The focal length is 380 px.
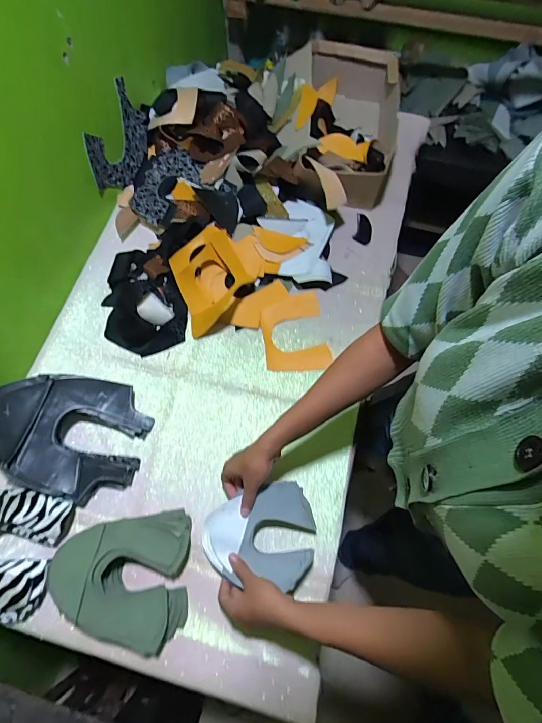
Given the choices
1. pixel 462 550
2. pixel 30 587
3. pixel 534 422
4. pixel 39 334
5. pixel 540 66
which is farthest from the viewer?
pixel 540 66

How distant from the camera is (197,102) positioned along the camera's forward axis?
814 mm

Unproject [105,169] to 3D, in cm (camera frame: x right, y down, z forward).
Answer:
(-33.5, -39.0, 77.4)

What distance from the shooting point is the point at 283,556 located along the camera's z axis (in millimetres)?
544

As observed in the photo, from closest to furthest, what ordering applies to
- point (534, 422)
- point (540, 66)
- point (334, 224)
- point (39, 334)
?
point (534, 422) → point (39, 334) → point (334, 224) → point (540, 66)

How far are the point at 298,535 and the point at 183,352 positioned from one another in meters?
0.375

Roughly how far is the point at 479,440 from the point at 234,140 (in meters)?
0.792

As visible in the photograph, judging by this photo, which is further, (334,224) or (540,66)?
(540,66)

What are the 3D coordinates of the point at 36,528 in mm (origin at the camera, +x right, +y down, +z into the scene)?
(-353, 252, 576)

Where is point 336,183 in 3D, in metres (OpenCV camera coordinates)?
(0.127, -0.344, 0.739)

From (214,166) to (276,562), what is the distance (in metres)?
0.759

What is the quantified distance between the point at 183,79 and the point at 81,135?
30.7 centimetres

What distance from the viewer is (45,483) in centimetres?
58.6

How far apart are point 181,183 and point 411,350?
25.29 inches

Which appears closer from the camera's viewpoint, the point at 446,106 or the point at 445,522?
the point at 445,522

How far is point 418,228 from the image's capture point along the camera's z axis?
1.480m

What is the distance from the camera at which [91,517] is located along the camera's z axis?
2.034 feet

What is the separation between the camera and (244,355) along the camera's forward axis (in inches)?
28.34

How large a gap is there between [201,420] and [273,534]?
0.732ft

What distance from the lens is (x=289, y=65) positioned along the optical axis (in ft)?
2.931

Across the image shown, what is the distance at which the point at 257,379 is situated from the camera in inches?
27.76

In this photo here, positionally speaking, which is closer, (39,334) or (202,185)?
(39,334)

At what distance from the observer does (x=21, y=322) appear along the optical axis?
668 mm
